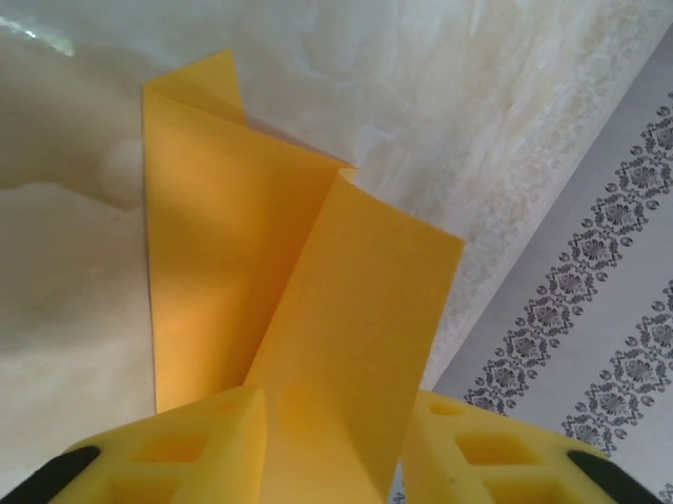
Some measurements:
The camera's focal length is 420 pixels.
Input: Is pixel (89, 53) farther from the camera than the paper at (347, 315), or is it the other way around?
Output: the paper at (347, 315)
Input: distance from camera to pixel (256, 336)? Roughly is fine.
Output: 150 millimeters
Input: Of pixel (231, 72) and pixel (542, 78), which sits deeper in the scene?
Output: pixel (542, 78)
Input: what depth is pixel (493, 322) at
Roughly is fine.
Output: 677 millimeters
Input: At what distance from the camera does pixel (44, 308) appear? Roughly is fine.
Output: 83 millimeters
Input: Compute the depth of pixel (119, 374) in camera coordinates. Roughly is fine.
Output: 109 millimeters
